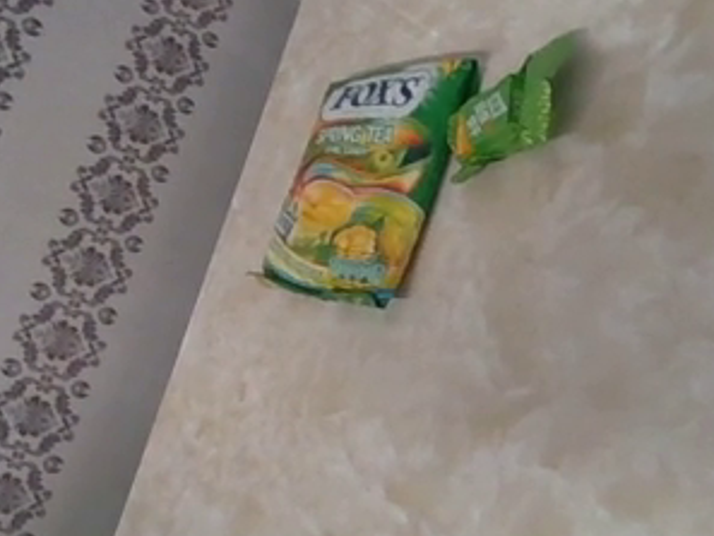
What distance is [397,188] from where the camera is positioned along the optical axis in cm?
52.0

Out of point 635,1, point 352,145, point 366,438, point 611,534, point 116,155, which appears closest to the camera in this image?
point 611,534

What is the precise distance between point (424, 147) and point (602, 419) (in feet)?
0.642

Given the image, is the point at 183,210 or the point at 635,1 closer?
the point at 635,1

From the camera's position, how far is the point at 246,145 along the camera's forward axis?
0.790 metres

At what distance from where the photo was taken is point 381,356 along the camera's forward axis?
506 mm

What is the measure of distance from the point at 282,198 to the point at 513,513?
0.322 metres

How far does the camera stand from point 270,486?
1.783ft

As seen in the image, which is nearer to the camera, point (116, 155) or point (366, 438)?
point (366, 438)

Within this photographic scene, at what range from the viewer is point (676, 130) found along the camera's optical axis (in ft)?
1.326

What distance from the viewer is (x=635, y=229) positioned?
402 mm

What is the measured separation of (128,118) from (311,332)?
27.0 cm

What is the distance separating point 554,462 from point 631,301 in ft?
0.240

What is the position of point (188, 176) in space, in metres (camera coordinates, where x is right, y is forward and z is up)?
(-0.137, 0.761, 0.074)

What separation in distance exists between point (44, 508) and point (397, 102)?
411 mm

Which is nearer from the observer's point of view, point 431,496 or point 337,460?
point 431,496

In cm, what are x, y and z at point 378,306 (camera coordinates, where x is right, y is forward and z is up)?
(1.1, 49.7, -2.0)

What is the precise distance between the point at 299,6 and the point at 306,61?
2.70 inches

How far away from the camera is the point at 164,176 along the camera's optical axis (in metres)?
0.749

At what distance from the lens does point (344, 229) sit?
53.3 cm

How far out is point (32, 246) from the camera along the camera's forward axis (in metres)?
0.691

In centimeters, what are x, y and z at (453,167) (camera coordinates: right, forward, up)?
(5.1, 51.4, 5.4)

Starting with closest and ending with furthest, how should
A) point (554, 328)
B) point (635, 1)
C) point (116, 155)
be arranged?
1. point (554, 328)
2. point (635, 1)
3. point (116, 155)
